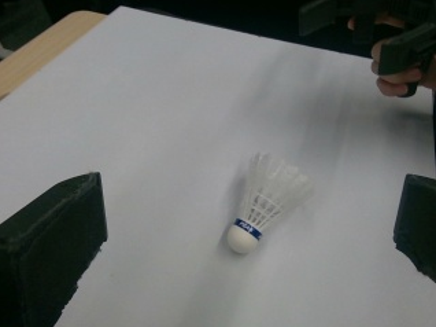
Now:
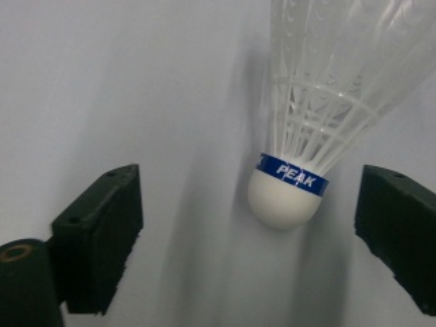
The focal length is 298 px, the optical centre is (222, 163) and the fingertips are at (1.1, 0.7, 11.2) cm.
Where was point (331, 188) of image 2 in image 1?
[263, 242]
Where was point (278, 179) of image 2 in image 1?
[241, 228]
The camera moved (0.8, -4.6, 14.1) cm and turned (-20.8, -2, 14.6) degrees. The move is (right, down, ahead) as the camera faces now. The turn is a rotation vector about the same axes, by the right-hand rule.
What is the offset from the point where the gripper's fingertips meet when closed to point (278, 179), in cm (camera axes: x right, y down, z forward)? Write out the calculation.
Same point in image 1: (241, 228)
Lens distortion: small
Without the rotation = (241, 228) rotated by (20.8, 2, -14.6) degrees = (253, 111)
Disparity in y = 111 - 179 = -68 px
Pixels from centre = 111 - 163 = -52 px
Depth = (focal length * move down - pixels from centre * move ahead) / disparity = (298 * (-4.6) - (-52) * 14.1) / (-68) = (-1370.8 - (-733.2)) / (-68) = -637.6 / (-68) = 9.4 cm
Right of the camera = (x - centre x) * depth / focal length = (278 - 222) * 9.4 / 298 = 1.8 cm
Down from the camera = (y - centre y) * depth / focal length = (179 - 163) * 9.4 / 298 = 0.5 cm
Offset = (right, down, depth) - fingertips = (1.8, 0.5, 9.4) - (1.1, 0.7, 11.2) = (0.7, -0.2, -1.8) cm
Is that point where the fingertips would close? yes
